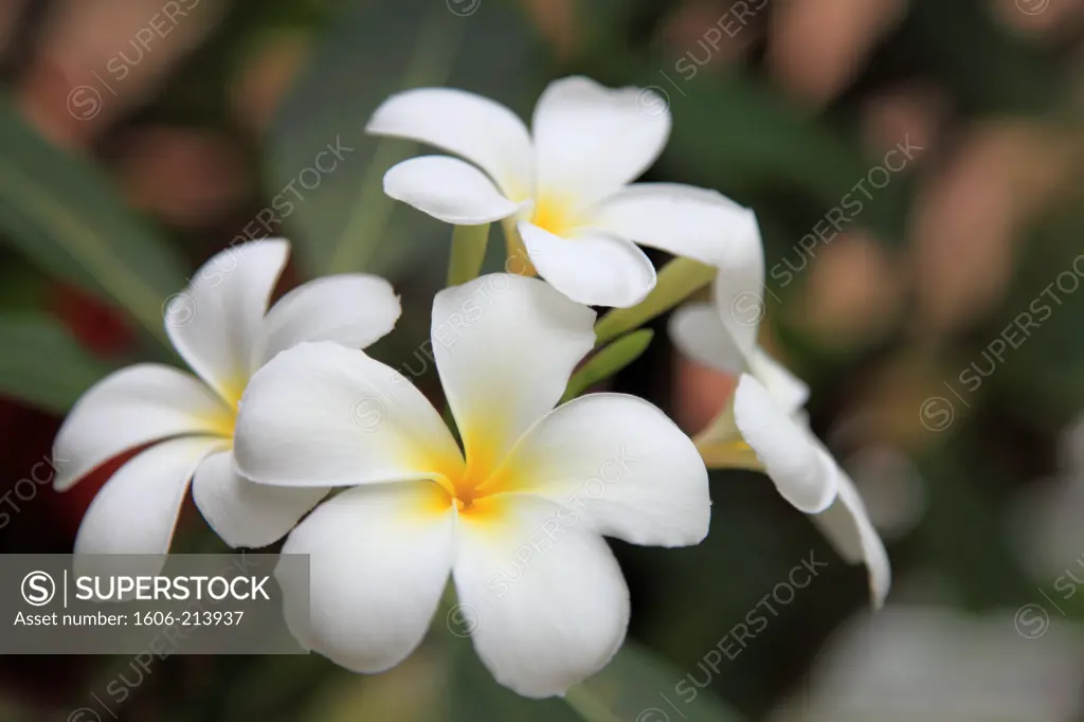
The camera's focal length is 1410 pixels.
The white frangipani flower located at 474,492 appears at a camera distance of 22 cm.
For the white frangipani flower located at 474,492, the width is 7 cm.
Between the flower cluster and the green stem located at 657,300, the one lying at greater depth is the green stem.
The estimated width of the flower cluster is 11 cm.
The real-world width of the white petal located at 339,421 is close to 2 cm.
